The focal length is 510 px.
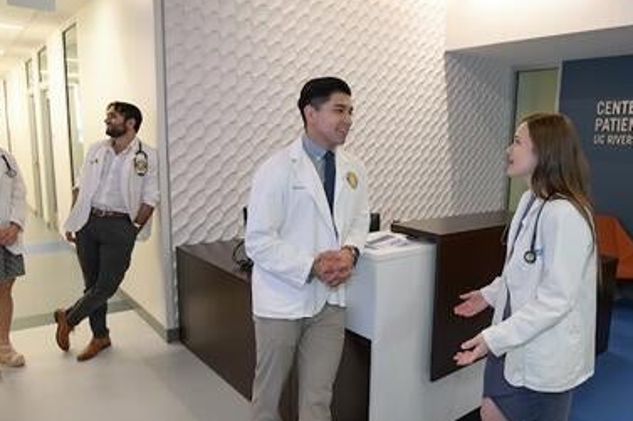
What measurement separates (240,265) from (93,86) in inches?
117

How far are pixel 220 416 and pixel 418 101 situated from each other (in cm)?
388

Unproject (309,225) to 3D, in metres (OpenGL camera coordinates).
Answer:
(-0.02, -0.06, -1.93)

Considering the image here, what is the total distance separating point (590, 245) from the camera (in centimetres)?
149

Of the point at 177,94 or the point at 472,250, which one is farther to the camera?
the point at 177,94

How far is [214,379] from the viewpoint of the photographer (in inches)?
134

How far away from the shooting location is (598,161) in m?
5.43

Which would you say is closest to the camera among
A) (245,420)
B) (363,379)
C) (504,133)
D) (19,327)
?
(363,379)

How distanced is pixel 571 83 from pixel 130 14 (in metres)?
4.61

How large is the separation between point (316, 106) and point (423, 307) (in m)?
1.03

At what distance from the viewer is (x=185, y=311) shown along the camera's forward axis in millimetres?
3968

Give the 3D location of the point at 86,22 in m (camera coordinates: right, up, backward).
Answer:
(-2.18, 1.80, -5.32)

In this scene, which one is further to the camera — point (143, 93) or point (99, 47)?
point (99, 47)

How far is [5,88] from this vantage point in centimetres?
1295

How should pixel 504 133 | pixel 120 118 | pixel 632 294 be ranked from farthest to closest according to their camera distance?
pixel 504 133, pixel 632 294, pixel 120 118

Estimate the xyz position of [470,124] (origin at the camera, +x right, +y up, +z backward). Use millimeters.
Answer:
(1921, 1059, -6099)

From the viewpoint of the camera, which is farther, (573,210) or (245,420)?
(245,420)

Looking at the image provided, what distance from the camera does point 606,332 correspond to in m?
3.70

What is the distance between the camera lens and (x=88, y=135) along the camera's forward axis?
18.3 ft

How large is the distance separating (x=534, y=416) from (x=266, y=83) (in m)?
3.38

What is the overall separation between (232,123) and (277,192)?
240 centimetres

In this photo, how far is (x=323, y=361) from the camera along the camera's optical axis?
1.94 meters

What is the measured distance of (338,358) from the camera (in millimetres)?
1994
